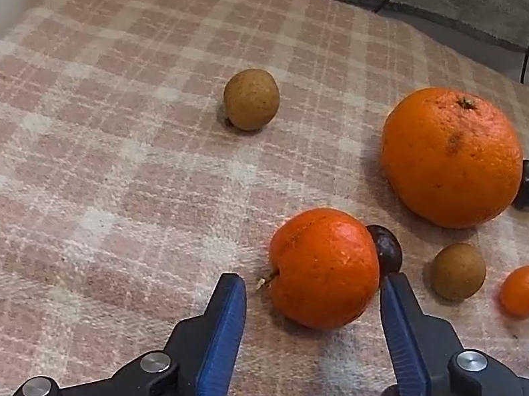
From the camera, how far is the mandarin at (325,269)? approximately 0.124 m
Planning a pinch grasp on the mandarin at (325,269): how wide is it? approximately 0.035 m
